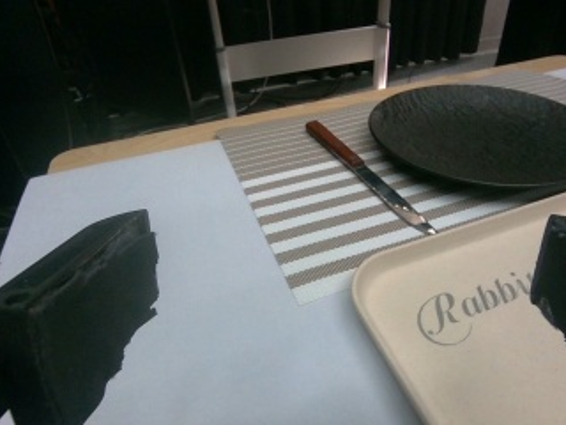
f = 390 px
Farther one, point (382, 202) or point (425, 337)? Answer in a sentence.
Of the two, point (382, 202) and point (425, 337), the farther is point (382, 202).
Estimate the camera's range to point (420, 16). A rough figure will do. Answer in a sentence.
The depth of point (420, 16) is 2244 mm.
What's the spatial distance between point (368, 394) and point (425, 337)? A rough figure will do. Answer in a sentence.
Point (425, 337) lies at a distance from point (368, 394) of about 45 mm.
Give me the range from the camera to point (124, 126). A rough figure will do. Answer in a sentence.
Point (124, 126) is at a depth of 1985 mm.
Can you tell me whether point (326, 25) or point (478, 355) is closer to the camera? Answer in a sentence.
Depth-wise, of point (326, 25) and point (478, 355), the nearer is point (478, 355).
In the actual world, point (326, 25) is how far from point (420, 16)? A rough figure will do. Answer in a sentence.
A string stretched from point (326, 25) to point (420, 16) would measure 634 mm.
